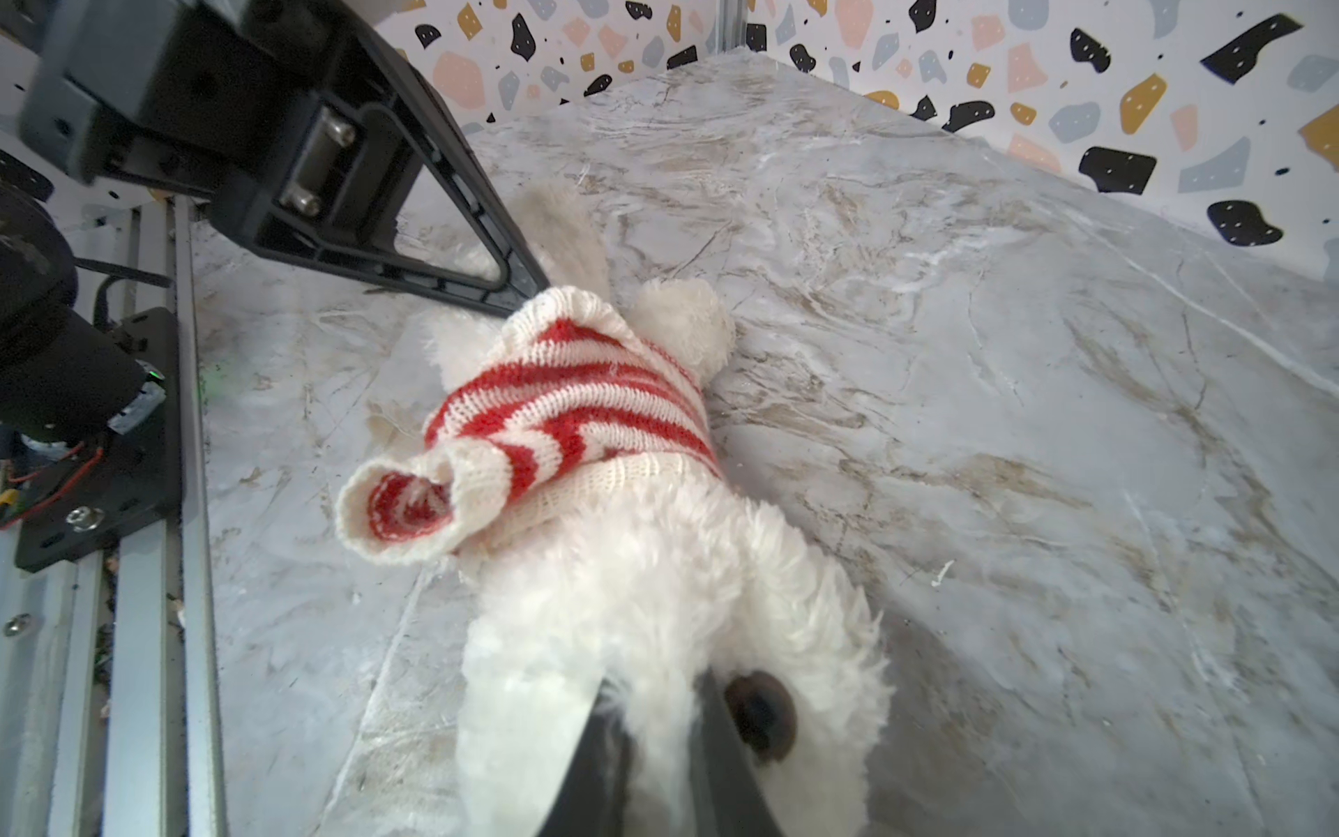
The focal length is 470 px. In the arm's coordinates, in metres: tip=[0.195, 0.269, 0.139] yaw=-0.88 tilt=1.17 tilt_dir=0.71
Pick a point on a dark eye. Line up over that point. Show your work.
Dark eye: at (761, 713)
Spot straight below the gripper: (653, 681)
Offset right in the picture ≈ 0.021 m
Offset up in the picture ≈ -0.006 m
Picture right, in the arm's axes = (cos(yaw), sin(yaw)) = (cos(-0.88), sin(-0.88)) = (0.637, -0.771)
Picture up, in the arm's axes = (-sin(yaw), cos(yaw)) = (0.771, 0.637)
Move = offset right * picture right + offset up * picture up = 0.021 * (0.637, -0.771) + (-0.006) * (0.771, 0.637) = (0.009, -0.020) m
Target = tip + move = (0.195, 0.269) + (0.009, -0.020) = (0.204, 0.249) m
Length of the move = sqrt(0.009^2 + (-0.020)^2) = 0.022 m
Lined up before the move (within 0.02 m)? 0.022 >= 0.02, so no
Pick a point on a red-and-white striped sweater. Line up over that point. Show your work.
Red-and-white striped sweater: at (580, 392)
Spot straight below the gripper: (653, 681)
Offset right in the picture ≈ -0.021 m
Offset up in the picture ≈ 0.070 m
Picture right, in the arm's axes = (cos(yaw), sin(yaw)) = (cos(-0.88), sin(-0.88)) = (0.637, -0.771)
Picture up, in the arm's axes = (-sin(yaw), cos(yaw)) = (0.771, 0.637)
Move = offset right * picture right + offset up * picture up = -0.021 * (0.637, -0.771) + 0.070 * (0.771, 0.637) = (0.041, 0.061) m
Target = tip + move = (0.195, 0.269) + (0.041, 0.061) = (0.236, 0.330) m
Length of the move = sqrt(0.041^2 + 0.061^2) = 0.073 m
Lined up before the move (within 0.02 m)? 0.073 >= 0.02, so no
